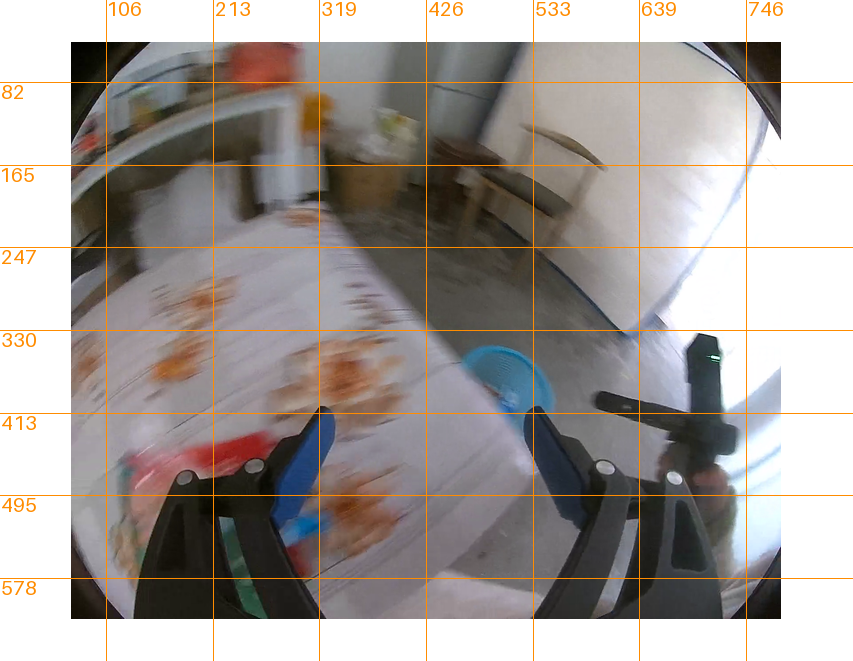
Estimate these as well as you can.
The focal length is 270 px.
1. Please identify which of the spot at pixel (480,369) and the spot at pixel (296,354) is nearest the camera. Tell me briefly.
It's the spot at pixel (296,354).
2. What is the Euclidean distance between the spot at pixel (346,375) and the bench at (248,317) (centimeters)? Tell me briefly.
14.6 centimetres or so.
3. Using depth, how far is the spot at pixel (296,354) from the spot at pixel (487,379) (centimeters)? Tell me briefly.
About 59.2 centimetres, straight-line.
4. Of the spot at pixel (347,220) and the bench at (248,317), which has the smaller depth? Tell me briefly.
The bench at (248,317) is closer.
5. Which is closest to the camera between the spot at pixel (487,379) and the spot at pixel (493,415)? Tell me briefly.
It looks like the spot at pixel (493,415) is nearer.
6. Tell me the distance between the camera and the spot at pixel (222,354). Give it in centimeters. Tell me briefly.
Maybe 23.9 centimetres.
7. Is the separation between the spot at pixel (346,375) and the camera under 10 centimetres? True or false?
false
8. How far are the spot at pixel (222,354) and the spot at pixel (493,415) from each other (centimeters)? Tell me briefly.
Roughly 30.3 centimetres.
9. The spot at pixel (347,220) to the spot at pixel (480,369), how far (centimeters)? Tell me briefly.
My estimate is 100.9 centimetres.
